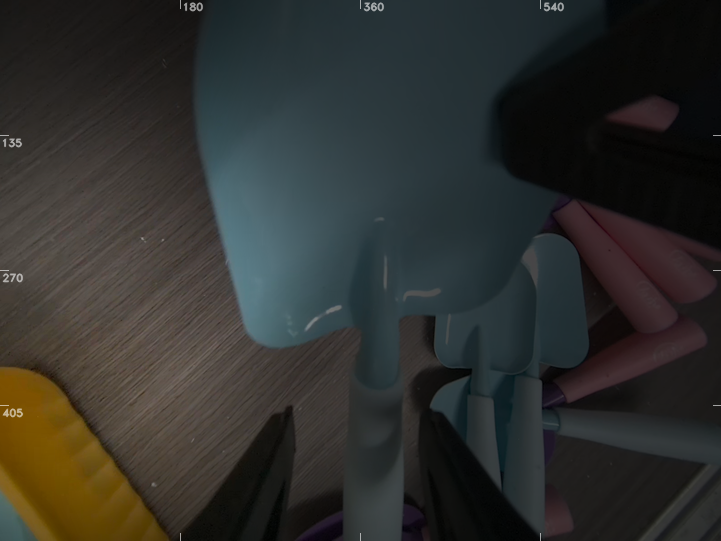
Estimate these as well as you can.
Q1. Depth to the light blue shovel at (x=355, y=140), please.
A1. 6.2 cm or so.

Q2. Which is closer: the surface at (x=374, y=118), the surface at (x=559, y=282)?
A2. The nearer one is the surface at (x=374, y=118).

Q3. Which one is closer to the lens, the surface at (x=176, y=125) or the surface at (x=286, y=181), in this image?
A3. The nearer one is the surface at (x=286, y=181).

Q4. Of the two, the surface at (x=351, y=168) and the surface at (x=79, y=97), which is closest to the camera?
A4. Pretty sure it's the surface at (x=351, y=168).

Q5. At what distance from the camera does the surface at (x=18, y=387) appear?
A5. I'd say 16.8 cm.

